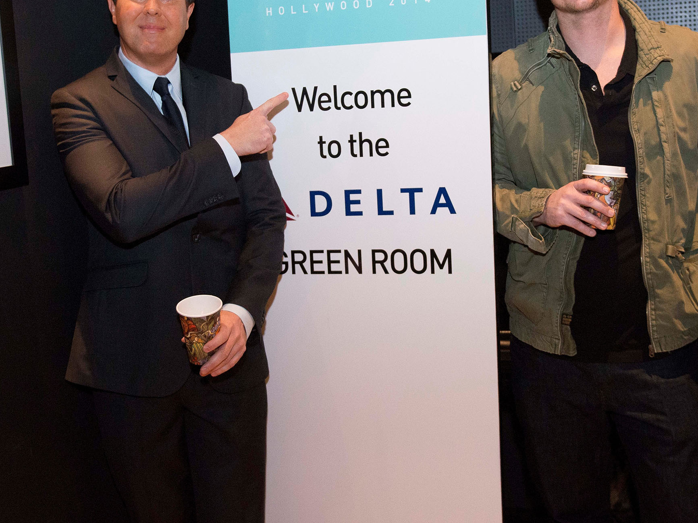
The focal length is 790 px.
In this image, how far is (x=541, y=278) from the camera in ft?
7.18

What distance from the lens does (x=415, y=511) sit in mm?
2504

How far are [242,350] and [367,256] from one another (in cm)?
52

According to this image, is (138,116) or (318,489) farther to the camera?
(318,489)

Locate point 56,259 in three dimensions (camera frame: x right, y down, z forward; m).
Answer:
(-0.80, -0.01, 2.21)

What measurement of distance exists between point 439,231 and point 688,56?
85 cm

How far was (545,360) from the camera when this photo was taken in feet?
7.30

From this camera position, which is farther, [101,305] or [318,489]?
[318,489]

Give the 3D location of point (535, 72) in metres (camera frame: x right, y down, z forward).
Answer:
(0.53, -0.54, 2.19)

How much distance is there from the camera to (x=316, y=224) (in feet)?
8.05

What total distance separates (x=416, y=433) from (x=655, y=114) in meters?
1.18

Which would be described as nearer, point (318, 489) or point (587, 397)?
point (587, 397)

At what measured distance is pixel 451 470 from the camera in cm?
245

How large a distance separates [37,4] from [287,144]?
79 centimetres

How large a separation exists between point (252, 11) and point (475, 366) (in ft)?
4.21

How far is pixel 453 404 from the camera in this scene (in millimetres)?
2421

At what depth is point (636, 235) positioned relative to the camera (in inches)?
82.8

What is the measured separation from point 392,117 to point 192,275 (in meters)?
0.75

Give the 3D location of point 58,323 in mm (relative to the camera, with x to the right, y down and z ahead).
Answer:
(-800, 167, 2229)

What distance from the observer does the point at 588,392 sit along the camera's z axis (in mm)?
2179

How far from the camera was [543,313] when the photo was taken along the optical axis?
2163 millimetres
